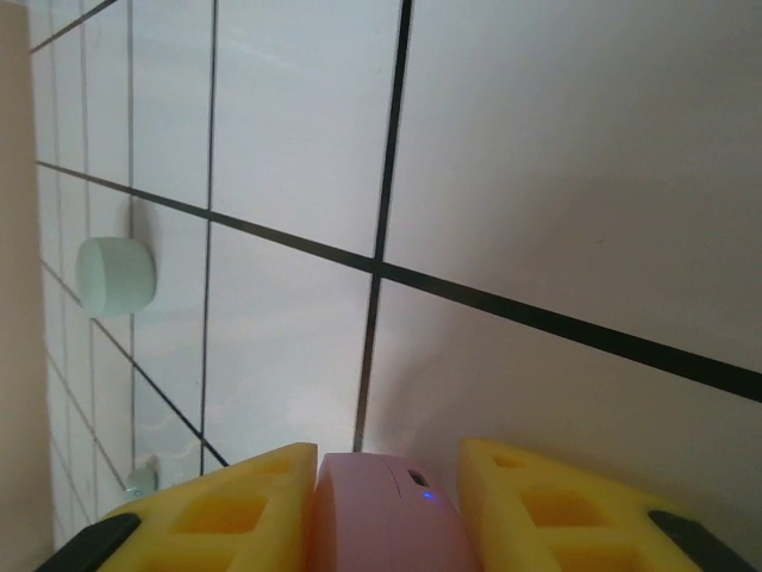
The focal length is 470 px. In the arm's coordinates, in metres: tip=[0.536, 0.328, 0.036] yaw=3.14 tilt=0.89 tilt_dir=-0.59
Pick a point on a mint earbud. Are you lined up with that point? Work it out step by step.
Mint earbud: at (141, 479)
Where the gripper would land if lowered vertically: (391, 464)
Error right in the image ≈ -0.218 m
Error up in the image ≈ -0.072 m
Image right, in the arm's axes = (cos(yaw), sin(yaw)) = (cos(3.14), sin(3.14)) = (-1.000, 0.002)
Image up, in the arm's axes = (-sin(yaw), cos(yaw)) = (-0.002, -1.000)
Move = error right × image right + error up × image up = -0.218 × (-1.000, 0.002) + (-0.072) × (-0.002, -1.000) = (0.218, 0.072) m
Target = tip + move = (0.536, 0.328) + (0.218, 0.072) = (0.754, 0.400) m
Distance to move = √(0.218² + 0.072²) = 0.230 m
Lined up (within 0.02 m)? 0.230 ≥ 0.02, so no
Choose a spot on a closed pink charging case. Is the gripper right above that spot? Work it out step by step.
Closed pink charging case: at (383, 514)
Where the gripper would land if lowered vertically: (391, 464)
Error right in the image ≈ 0.009 m
Error up in the image ≈ -0.003 m
Image right, in the arm's axes = (cos(yaw), sin(yaw)) = (cos(3.14), sin(3.14)) = (-1.000, 0.002)
Image up, in the arm's axes = (-sin(yaw), cos(yaw)) = (-0.002, -1.000)
Move = error right × image right + error up × image up = 0.009 × (-1.000, 0.002) + (-0.003) × (-0.002, -1.000) = (-0.009, 0.003) m
Target = tip + move = (0.536, 0.328) + (-0.009, 0.003) = (0.527, 0.331) m
Distance to move = √((-0.009)² + 0.003²) = 0.009 m
Lined up (within 0.02 m)? 0.009 < 0.02, so yes
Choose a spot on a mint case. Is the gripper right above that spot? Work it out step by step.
Mint case: at (114, 275)
Where the gripper would land if lowered vertically: (391, 464)
Error right in the image ≈ -0.181 m
Error up in the image ≈ 0.042 m
Image right, in the arm's axes = (cos(yaw), sin(yaw)) = (cos(3.14), sin(3.14)) = (-1.000, 0.002)
Image up, in the arm's axes = (-sin(yaw), cos(yaw)) = (-0.002, -1.000)
Move = error right × image right + error up × image up = -0.181 × (-1.000, 0.002) + 0.042 × (-0.002, -1.000) = (0.181, -0.042) m
Target = tip + move = (0.536, 0.328) + (0.181, -0.042) = (0.717, 0.286) m
Distance to move = √(0.181² + (-0.042)²) = 0.186 m
Lined up (within 0.02 m)? 0.186 ≥ 0.02, so no
